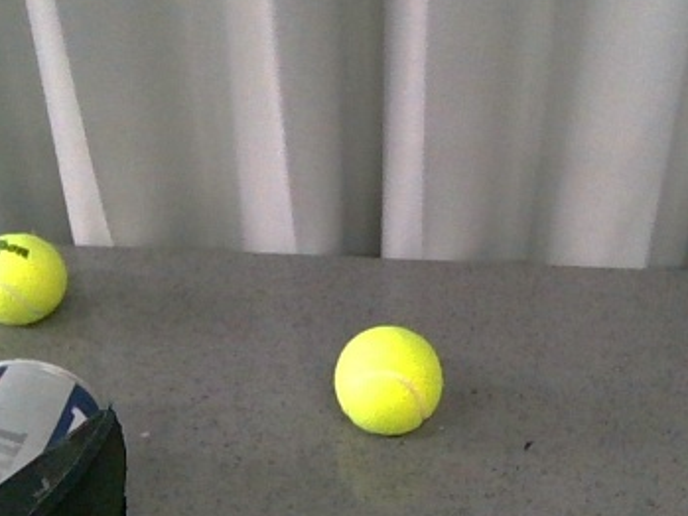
range to the surface at (x=95, y=172) ... 68.5cm.
true distance the surface at (x=202, y=83) to the surface at (x=446, y=160) ... 21.8cm.
the surface at (x=446, y=160) minus the surface at (x=685, y=499) depth ... 20.4cm.
farther-by the surface at (x=202, y=83) vs the surface at (x=146, y=485) ... 20.4cm.
distance from camera to the surface at (x=547, y=227) ... 71.3cm.
